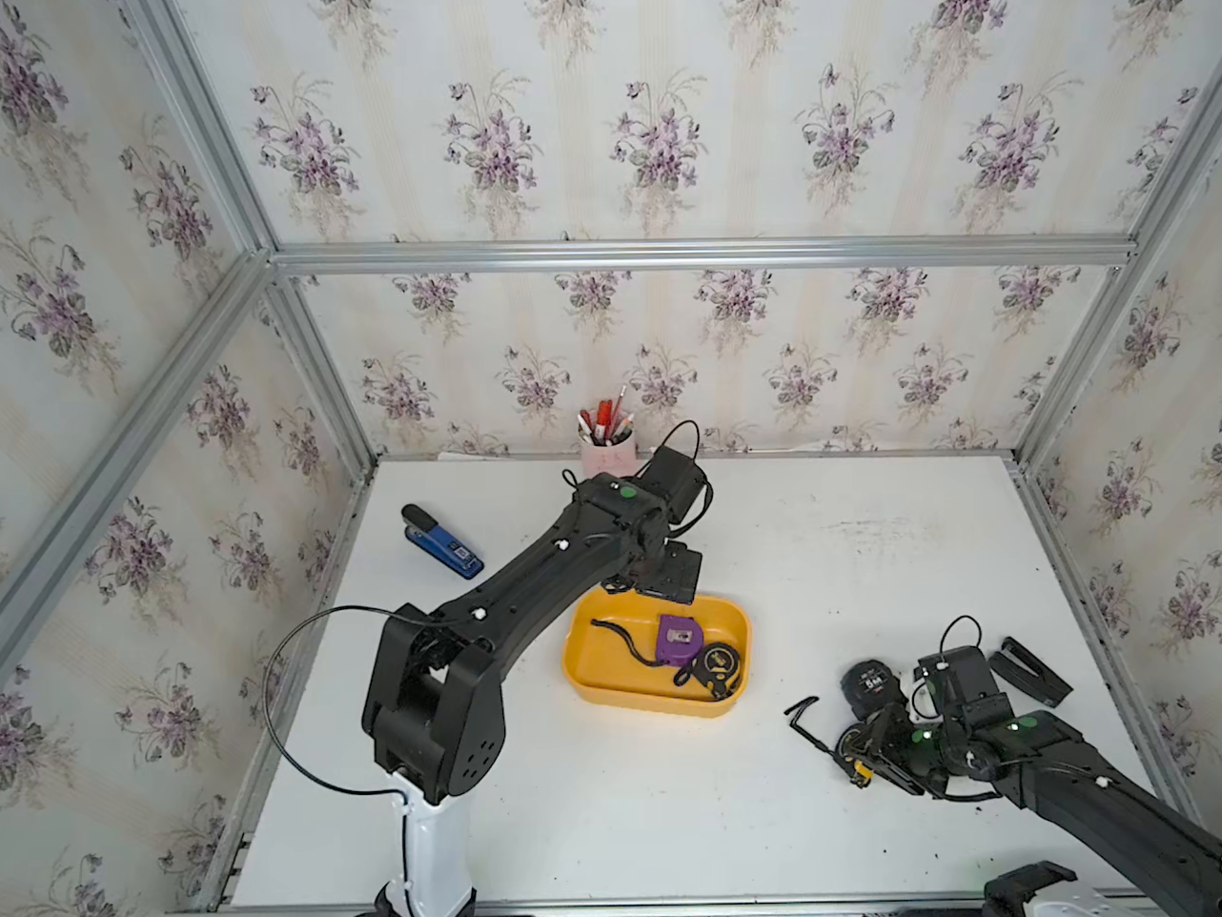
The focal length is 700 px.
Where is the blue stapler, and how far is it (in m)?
(427, 535), 1.080 m
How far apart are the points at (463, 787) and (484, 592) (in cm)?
14.6
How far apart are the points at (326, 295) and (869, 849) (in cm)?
105.1
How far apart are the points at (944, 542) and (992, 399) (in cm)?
27.8
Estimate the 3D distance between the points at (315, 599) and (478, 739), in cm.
72.9
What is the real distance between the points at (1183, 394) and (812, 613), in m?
0.57
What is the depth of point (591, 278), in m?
1.02
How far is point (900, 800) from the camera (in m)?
0.86
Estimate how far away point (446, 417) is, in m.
1.20
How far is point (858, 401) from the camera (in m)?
1.20
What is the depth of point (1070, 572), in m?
1.14
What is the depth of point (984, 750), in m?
0.63
